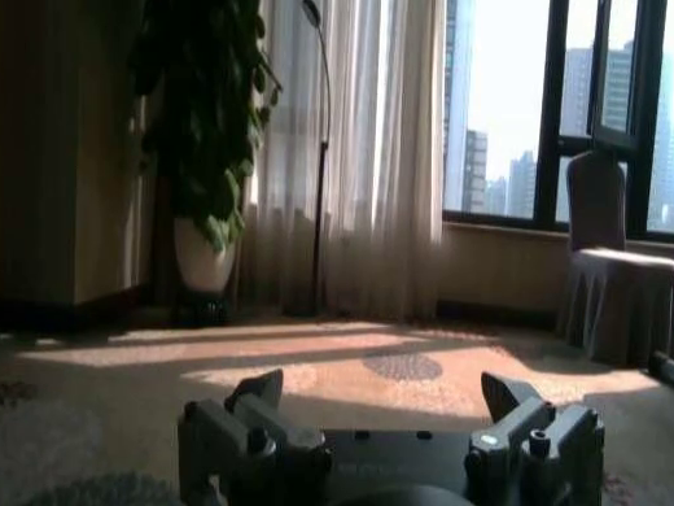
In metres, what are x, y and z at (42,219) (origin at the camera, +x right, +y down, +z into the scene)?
(-1.344, -0.115, 1.977)

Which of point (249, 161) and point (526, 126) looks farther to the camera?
point (526, 126)

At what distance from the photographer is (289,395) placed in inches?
59.84

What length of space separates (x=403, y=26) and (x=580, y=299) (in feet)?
5.358

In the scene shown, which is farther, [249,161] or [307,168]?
[307,168]

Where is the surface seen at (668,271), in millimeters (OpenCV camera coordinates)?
(1705, 73, 2044)

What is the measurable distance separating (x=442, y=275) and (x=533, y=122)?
3.309 feet

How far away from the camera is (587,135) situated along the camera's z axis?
2.700 metres

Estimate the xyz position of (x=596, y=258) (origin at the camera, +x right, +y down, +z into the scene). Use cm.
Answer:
(144.5, 2.4, 223.6)

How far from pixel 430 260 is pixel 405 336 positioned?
52.7 centimetres

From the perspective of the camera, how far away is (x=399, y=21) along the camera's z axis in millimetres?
2613

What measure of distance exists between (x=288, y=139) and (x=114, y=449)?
190.9cm

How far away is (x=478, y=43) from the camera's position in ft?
9.129

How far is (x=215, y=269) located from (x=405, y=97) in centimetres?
139.9

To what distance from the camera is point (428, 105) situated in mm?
2603

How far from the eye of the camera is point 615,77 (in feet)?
8.690

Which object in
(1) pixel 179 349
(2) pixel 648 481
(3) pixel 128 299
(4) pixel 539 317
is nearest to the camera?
(2) pixel 648 481

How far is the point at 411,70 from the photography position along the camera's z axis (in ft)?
8.564

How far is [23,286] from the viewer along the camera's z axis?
2.003 metres

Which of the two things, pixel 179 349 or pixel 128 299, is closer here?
pixel 179 349

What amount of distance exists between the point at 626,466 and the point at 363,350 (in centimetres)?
111.1

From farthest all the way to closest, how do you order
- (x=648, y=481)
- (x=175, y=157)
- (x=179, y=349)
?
(x=175, y=157) > (x=179, y=349) > (x=648, y=481)

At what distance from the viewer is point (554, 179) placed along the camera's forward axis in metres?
2.757
